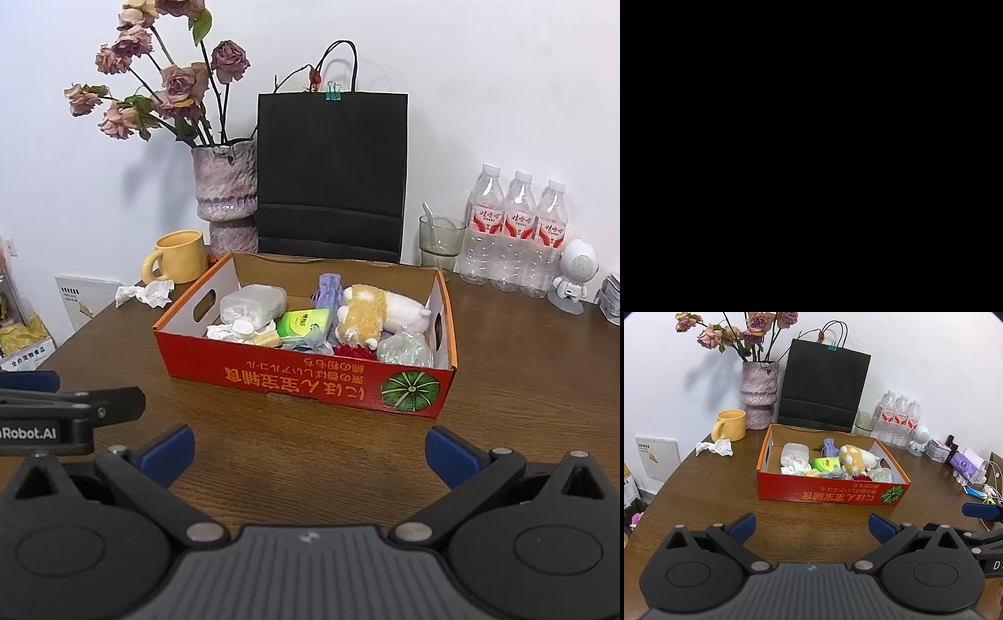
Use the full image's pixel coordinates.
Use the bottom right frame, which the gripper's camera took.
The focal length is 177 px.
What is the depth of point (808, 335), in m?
0.479
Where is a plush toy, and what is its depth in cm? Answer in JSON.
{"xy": [852, 460], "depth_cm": 42.0}
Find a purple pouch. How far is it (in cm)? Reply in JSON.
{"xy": [829, 447], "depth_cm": 49.0}
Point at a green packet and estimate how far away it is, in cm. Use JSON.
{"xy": [825, 464], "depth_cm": 42.9}
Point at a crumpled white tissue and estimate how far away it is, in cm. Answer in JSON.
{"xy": [715, 447], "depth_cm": 44.3}
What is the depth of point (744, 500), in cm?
33.3
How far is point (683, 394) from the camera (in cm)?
59.6
